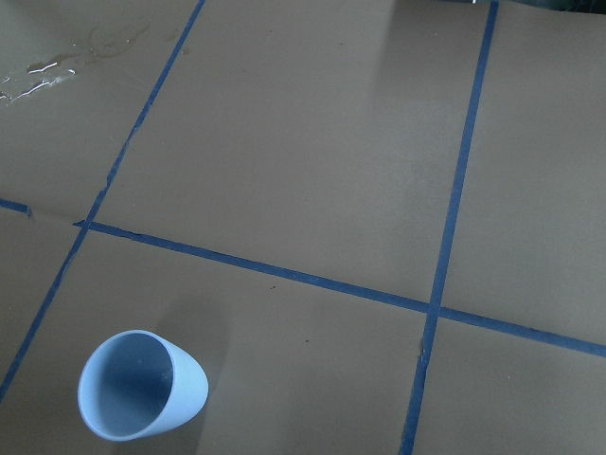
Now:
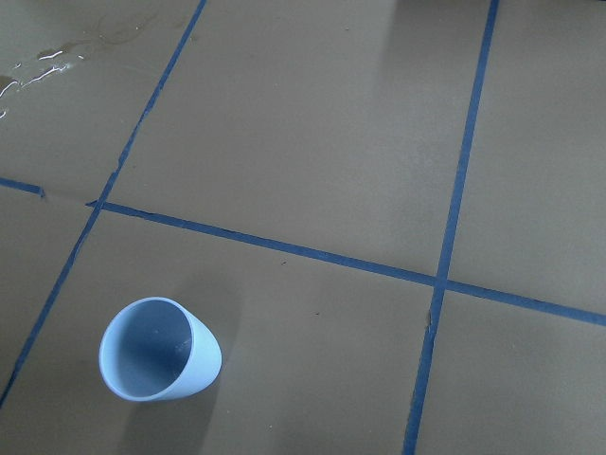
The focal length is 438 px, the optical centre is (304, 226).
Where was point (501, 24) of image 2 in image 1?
[498, 38]
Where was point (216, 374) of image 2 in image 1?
[202, 405]
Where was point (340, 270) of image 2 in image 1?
[331, 296]
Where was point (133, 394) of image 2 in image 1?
[114, 433]
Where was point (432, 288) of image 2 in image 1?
[425, 315]
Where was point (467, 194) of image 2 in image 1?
[462, 217]
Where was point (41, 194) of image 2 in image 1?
[27, 213]
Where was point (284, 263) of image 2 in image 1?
[274, 287]
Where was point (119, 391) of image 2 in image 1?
[99, 431]
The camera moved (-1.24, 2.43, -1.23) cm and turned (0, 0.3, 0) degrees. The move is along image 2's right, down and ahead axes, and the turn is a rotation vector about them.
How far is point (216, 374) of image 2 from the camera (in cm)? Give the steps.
In image 1: (202, 405)
Lens distortion: small
With the camera's turn undone = (202, 405) rotated by (0, -0.3, 0) degrees = (200, 405)
Disparity in y = 405 − 374 = 31 px
Pixels from centre = 405 − 226 = 179 px
Depth = (focal length × move down − pixels from centre × move ahead) / disparity = (438 × 2.43 − 179 × (-1.23)) / 31 = (1064.34 − (-220.17)) / 31 = 1284.51 / 31 = 41.4 cm
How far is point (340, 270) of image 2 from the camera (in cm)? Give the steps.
In image 1: (331, 296)
Lens distortion: small
With the camera's turn undone = (331, 296) rotated by (0, -0.3, 0) degrees = (329, 296)
Disparity in y = 296 − 270 = 26 px
Pixels from centre = 296 − 226 = 70 px
Depth = (focal length × move down − pixels from centre × move ahead) / disparity = (438 × 2.43 − 70 × (-1.23)) / 26 = (1064.34 − (-86.1)) / 26 = 1150.44 / 26 = 44.2 cm
